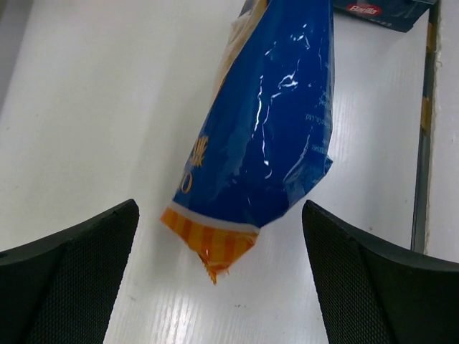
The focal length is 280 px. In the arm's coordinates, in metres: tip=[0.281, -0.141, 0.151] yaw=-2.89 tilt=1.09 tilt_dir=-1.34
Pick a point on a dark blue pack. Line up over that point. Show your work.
Dark blue pack: pixel (397, 14)
Where the gripper would land: (218, 206)
Offset right in the image ≈ 0.200 m
Offset up in the image ≈ 0.233 m
Image right, in the arm's axes = (cos(yaw), sin(yaw)) = (cos(-2.89), sin(-2.89)) = (-0.969, -0.249)
Image up, in the arm's axes = (-sin(yaw), cos(yaw)) = (0.249, -0.969)
Move = offset right × image right + offset up × image up = 0.200 × (-0.969, -0.249) + 0.233 × (0.249, -0.969) = (-0.136, -0.276) m
Target = tip + move = (0.281, -0.141) + (-0.136, -0.276) = (0.145, -0.417) m
Distance to move = √((-0.136)² + (-0.276)²) = 0.308 m
Lined up already (within 0.02 m)? 0.308 ≥ 0.02, so no
